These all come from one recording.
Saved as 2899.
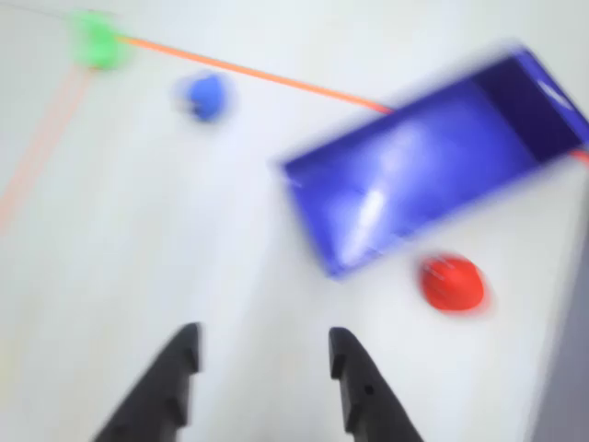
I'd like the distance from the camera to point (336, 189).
The depth is 343 millimeters.
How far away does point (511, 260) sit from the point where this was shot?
That's 291 millimeters.
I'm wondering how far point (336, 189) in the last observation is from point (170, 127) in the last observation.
Roughly 235 millimeters in a straight line.
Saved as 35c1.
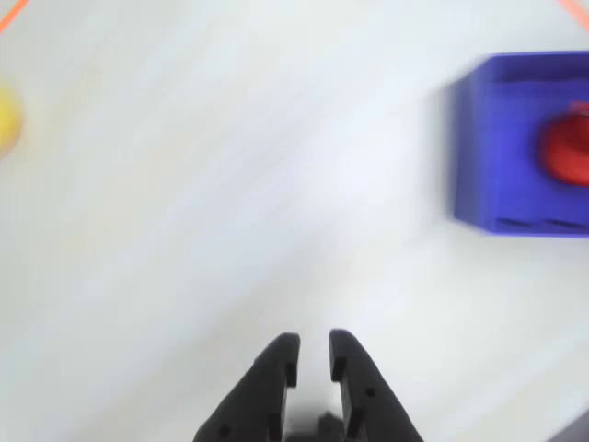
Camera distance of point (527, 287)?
274 millimeters.
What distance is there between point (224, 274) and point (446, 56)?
The distance is about 293 millimeters.
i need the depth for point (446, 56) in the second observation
Roughly 302 millimeters from the viewpoint.
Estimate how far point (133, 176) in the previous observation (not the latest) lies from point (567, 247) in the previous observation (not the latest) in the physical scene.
~460 millimeters
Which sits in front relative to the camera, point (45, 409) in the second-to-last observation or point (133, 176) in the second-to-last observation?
Closer: point (45, 409) in the second-to-last observation
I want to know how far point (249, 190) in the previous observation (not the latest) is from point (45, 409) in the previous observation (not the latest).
That's roughly 298 millimeters.
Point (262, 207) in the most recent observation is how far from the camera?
Around 299 millimeters.
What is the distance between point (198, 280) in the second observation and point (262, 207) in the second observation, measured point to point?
My estimate is 90 millimeters.
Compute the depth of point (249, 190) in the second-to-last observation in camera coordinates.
Its depth is about 366 millimeters.
